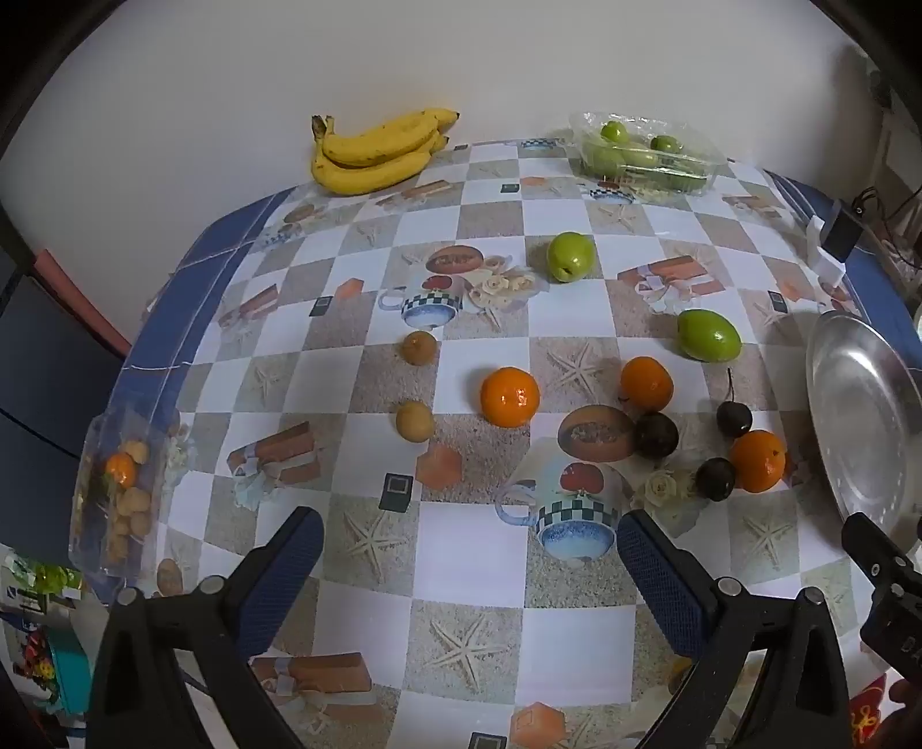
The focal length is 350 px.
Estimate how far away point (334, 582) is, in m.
0.20
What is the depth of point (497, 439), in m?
0.23
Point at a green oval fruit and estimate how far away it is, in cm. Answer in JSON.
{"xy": [709, 336], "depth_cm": 19.9}
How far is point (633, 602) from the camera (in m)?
0.17
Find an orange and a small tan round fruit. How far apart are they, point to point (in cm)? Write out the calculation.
Orange: at (510, 396), depth: about 20.7 cm
Small tan round fruit: at (414, 417), depth: about 22.1 cm
Gap in the image plane: about 6.0 cm
Depth gap = 22.1 - 20.7 = 1.4 cm
Straight-line distance = sqrt(gap in the image plane^2 + depth gap^2) = sqrt(6.0^2 + 1.4^2) = 6.2 cm
